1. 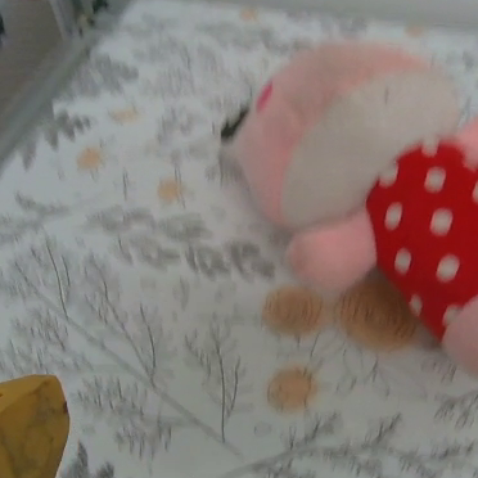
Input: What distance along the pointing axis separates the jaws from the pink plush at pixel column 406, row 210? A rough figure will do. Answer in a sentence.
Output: Only counting the approach direction, the pink plush at pixel column 406, row 210 is forward of the fingertip plane by 13 centimeters.
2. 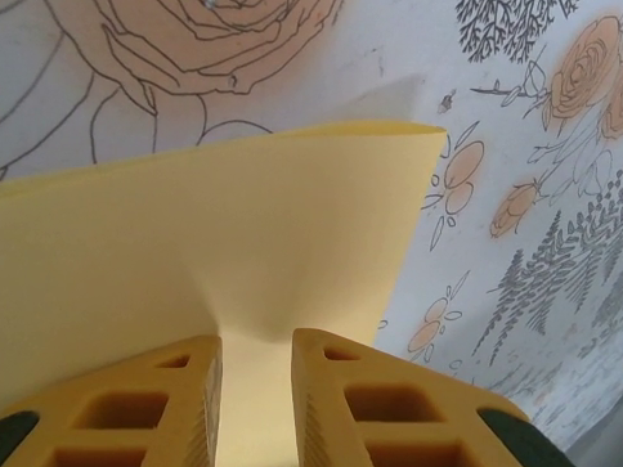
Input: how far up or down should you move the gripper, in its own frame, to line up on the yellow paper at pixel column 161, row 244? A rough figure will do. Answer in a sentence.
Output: In the gripper's frame, the yellow paper at pixel column 161, row 244 sits relative to its pointing line, up or down, at 3 centimeters up.
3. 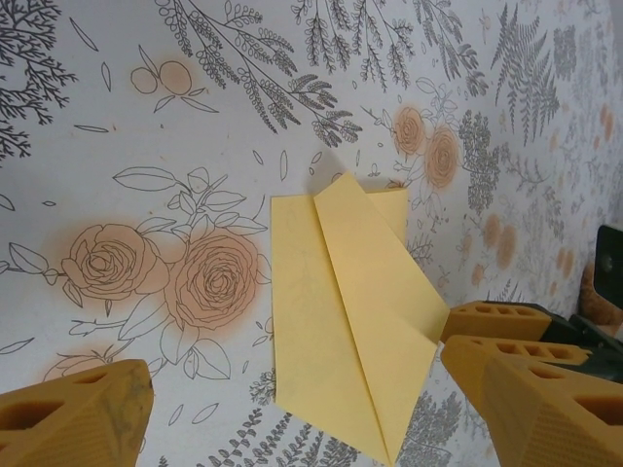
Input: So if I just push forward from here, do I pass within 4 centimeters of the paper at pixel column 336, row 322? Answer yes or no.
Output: no
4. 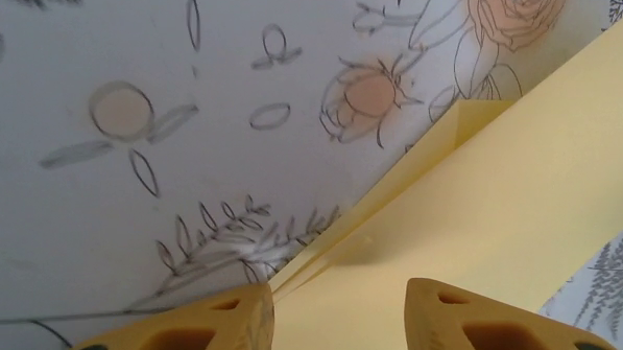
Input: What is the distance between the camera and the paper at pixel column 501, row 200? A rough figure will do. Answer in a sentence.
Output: From where the picture was taken, the paper at pixel column 501, row 200 is about 12 centimeters away.
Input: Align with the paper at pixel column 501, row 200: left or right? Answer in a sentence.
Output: To bring the tool in line with the paper at pixel column 501, row 200, nudge it right.
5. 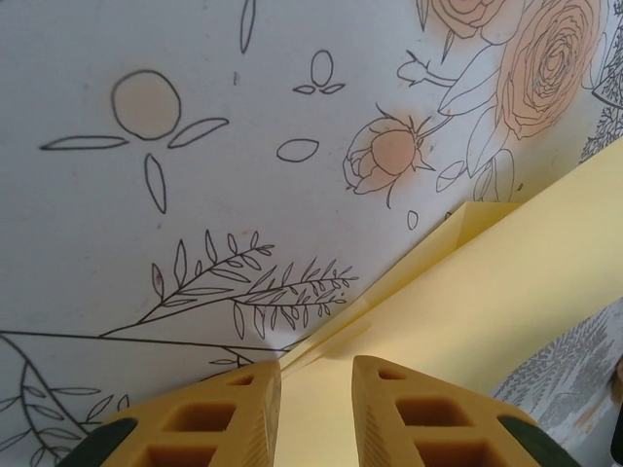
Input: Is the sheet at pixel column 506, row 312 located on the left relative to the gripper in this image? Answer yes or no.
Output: no
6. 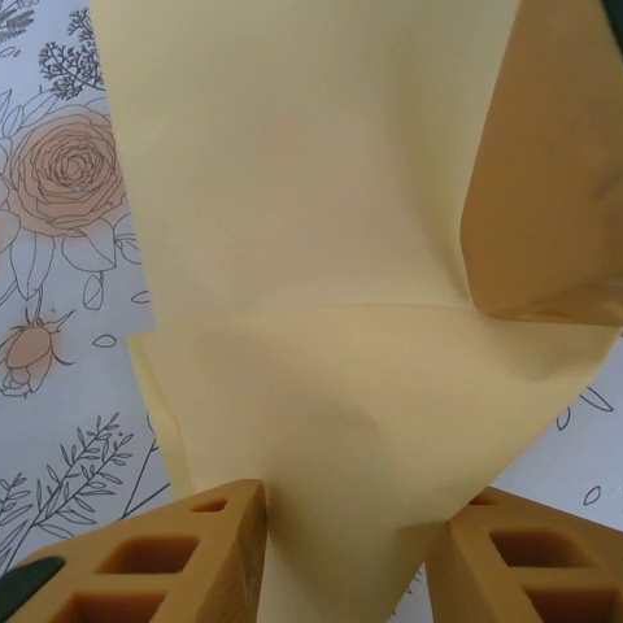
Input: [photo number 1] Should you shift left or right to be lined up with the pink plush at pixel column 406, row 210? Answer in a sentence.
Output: In the photo, the pink plush at pixel column 406, row 210 is found to the right of the gripper.
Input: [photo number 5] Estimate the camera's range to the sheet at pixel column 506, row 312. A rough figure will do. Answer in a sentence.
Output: The picture puts the sheet at pixel column 506, row 312 at a depth of 16 centimeters.
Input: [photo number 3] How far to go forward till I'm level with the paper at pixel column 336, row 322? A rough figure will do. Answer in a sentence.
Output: Along where the gripper points, the separation between its tips and the paper at pixel column 336, row 322 is 10 centimeters.
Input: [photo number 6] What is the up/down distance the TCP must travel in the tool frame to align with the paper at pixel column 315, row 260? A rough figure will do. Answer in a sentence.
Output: In the gripper frame, the vertical correction needed to align with the paper at pixel column 315, row 260 is 3 centimeters up.
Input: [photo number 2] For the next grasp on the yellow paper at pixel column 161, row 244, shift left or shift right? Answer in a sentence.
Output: The yellow paper at pixel column 161, row 244 is positioned to the gripper's left.
